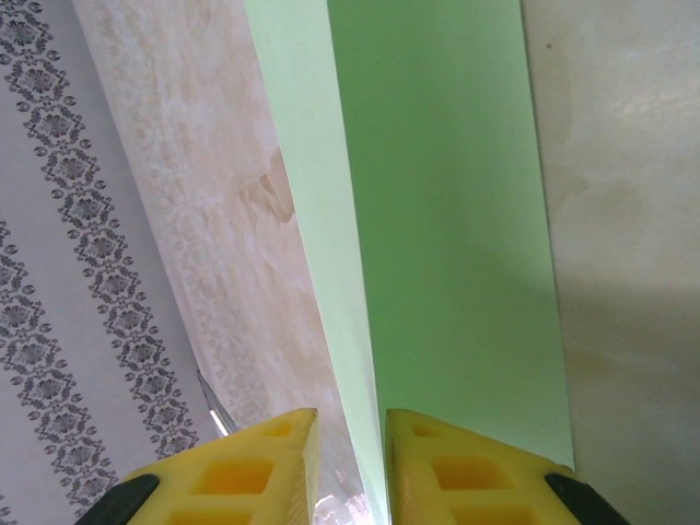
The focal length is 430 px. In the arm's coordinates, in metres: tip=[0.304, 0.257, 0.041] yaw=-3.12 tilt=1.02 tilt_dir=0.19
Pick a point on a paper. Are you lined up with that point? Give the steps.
Paper: pixel (448, 219)
Going straight down, the gripper lands at: (437, 382)
Gap right in the picture ≈ -0.006 m (measured parallel to the ground, though from here the point appears right of the landing spot)
Gap up in the picture ≈ 0.041 m
Picture right, in the arm's axes = (cos(yaw), sin(yaw)) = (cos(-3.12), sin(-3.12)) = (-1.000, -0.022)
Picture up, in the arm's axes = (-sin(yaw), cos(yaw)) = (0.022, -1.000)
Move = gap right · picture right + gap up · picture up = -0.006 · (-1.000, -0.022) + 0.041 · (0.022, -1.000) = (0.007, -0.041) m
New position = tip + move = (0.304, 0.257) + (0.007, -0.041) = (0.311, 0.216) m
Distance to move = √(0.007² + (-0.041)²) = 0.042 m
Lined up (within 0.02 m)? 0.042 ≥ 0.02, so no
